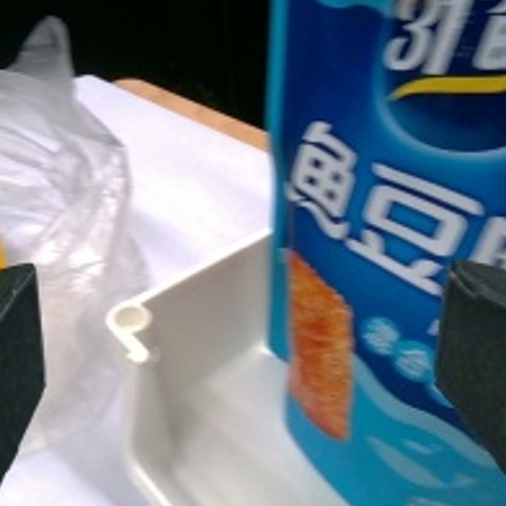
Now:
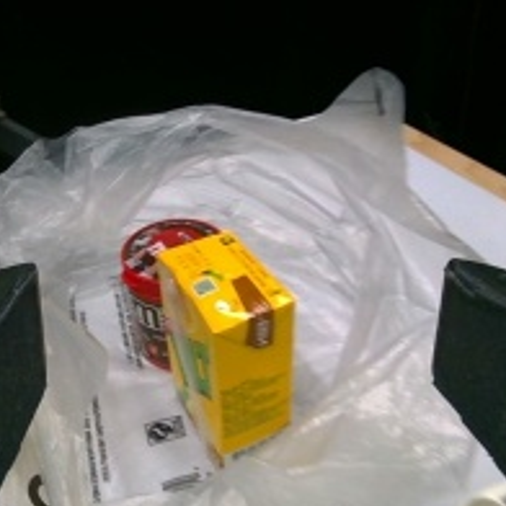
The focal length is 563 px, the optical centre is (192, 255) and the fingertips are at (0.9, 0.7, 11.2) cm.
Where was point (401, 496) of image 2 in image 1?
[94, 321]
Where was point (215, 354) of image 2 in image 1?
out of view
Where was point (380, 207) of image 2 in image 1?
[70, 129]
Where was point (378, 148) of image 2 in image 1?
[60, 79]
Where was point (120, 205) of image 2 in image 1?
out of view
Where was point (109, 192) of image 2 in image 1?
out of view
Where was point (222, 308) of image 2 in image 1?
out of view
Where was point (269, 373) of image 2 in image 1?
out of view
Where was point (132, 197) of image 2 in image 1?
out of view
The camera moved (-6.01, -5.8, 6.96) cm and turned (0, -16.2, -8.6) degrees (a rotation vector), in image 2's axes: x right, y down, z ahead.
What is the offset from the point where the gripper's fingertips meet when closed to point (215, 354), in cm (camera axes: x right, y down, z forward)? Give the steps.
Match in image 1: out of view, so can't triangulate
Depth: about 23.6 cm
Right of the camera = (x - centre x) * depth / focal length = (215 - 192) * 23.6 / 563 = 1.0 cm
Down from the camera = (y - centre y) * depth / focal length = (354 - 255) * 23.6 / 563 = 4.1 cm
Offset = (right, down, depth) - fingertips = (1.0, 4.1, 23.6) - (0.9, 0.7, 11.2) = (0.1, 3.4, 12.4) cm
Is that point where the fingertips would close? no
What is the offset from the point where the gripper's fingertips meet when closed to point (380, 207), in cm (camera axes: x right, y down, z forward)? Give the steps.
Match in image 1: (70, 129)
Lens distortion: small
Corrected for the turn = (70, 129) rotated by (0, 16.2, 8.6) degrees = (250, 126)
Shift in x = 250 - 380 = -130 px
Pixels from centre = 250 - 192 = 58 px
Depth = (focal length * move right - pixels from centre * move ahead) / shift = (563 * (-6.01) - 58 * 6.96) / (-130) = (-3383.63 - 403.68) / (-130) = -3787.31 / (-130) = 29.1 cm
Right of the camera = (x - centre x) * depth / focal length = (380 - 192) * 29.1 / 563 = 9.7 cm
Down from the camera = (y - centre y) * depth / focal length = (207 - 255) * 29.1 / 563 = -2.5 cm
Offset = (right, down, depth) - fingertips = (9.7, -2.5, 29.1) - (0.9, 0.7, 11.2) = (8.8, -3.2, 17.9) cm
Is that point where the fingertips would close? no
